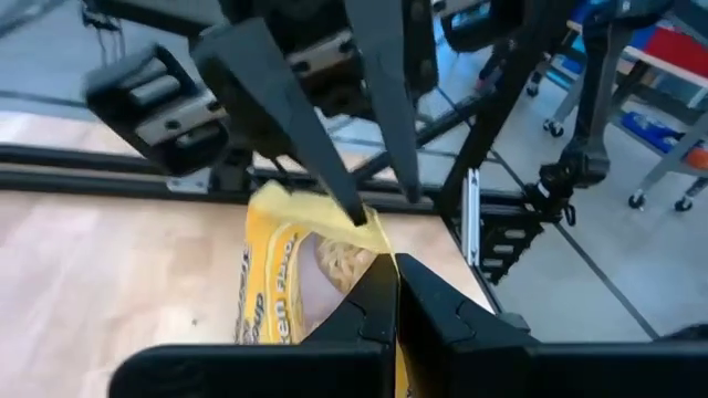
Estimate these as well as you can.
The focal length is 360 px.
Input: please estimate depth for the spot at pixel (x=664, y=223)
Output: 285.7 centimetres
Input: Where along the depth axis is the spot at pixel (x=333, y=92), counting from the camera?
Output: 17.7 centimetres
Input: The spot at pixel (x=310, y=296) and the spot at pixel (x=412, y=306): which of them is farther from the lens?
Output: the spot at pixel (x=310, y=296)
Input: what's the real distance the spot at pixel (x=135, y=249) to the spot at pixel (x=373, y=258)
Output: 40.8 centimetres
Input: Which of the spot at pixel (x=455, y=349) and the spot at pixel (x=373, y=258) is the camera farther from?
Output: the spot at pixel (x=373, y=258)
